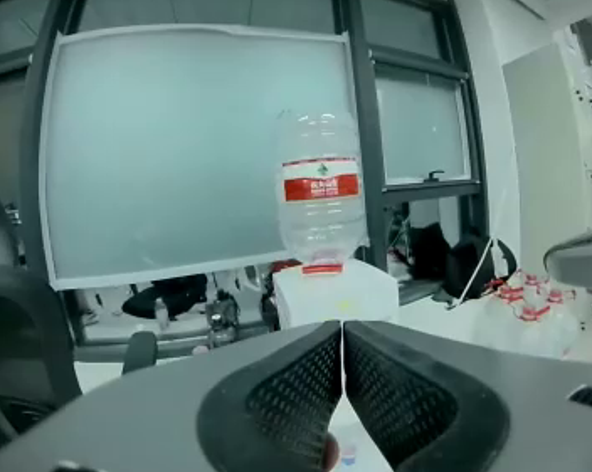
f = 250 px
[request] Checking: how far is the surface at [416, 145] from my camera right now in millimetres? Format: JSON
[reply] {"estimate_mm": 1343}
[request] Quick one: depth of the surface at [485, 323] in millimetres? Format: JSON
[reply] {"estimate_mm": 1107}
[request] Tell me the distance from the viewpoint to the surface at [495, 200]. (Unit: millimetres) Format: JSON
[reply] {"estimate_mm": 1361}
